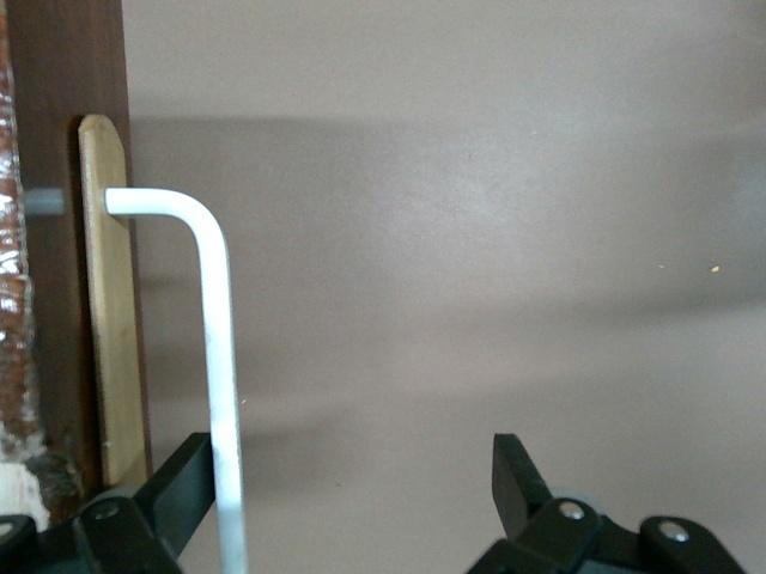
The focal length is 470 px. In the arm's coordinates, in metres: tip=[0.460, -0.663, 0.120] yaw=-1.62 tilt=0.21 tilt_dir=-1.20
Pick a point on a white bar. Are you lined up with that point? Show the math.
White bar: pixel (128, 202)
Spot straight below the gripper: (331, 391)
Offset right in the picture: about -0.067 m
Offset up in the picture: about 0.090 m
Picture right, in the arm's axes = (cos(yaw), sin(yaw)) = (cos(-1.62), sin(-1.62)) = (-0.049, -0.999)
Picture up, in the arm's axes = (-sin(yaw), cos(yaw)) = (0.999, -0.049)
Move = offset right * picture right + offset up * picture up = -0.067 * (-0.049, -0.999) + 0.090 * (0.999, -0.049) = (0.093, 0.063) m
Goal = tip + move = (0.460, -0.663) + (0.093, 0.063) = (0.553, -0.600) m
Distance to move = sqrt(0.093^2 + 0.063^2) = 0.112 m
Lined up (within 0.02 m)? 0.112 >= 0.02, so no
